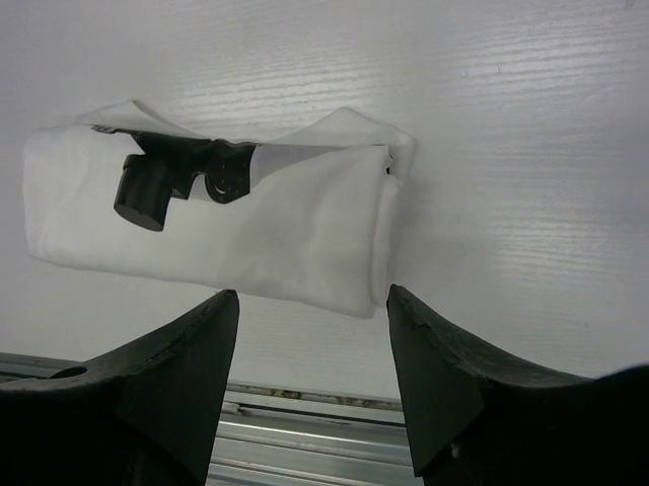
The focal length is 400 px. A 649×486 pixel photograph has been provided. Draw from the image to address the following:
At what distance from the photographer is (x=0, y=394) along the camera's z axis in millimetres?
44

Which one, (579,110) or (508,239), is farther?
(508,239)

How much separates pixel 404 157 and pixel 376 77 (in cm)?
4.8

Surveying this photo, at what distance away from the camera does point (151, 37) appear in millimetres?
252

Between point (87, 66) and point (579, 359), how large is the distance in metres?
0.372

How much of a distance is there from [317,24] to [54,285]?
293mm

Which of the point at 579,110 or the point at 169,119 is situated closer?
the point at 579,110

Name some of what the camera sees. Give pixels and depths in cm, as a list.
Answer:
- white t-shirt (233, 234): 22.7 cm

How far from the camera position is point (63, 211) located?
257mm

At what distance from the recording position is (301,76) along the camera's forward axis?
9.32 inches

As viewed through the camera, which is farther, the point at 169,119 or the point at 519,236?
the point at 169,119

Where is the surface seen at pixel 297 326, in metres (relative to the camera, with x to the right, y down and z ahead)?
(-0.021, 0.057, 0.286)

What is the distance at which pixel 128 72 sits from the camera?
0.263 metres

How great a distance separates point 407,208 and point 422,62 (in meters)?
0.082

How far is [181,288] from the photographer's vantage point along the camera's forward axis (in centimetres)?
30.1

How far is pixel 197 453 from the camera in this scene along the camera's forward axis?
105mm

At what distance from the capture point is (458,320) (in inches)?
10.04

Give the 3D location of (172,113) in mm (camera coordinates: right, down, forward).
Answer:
(-102, -87, 264)
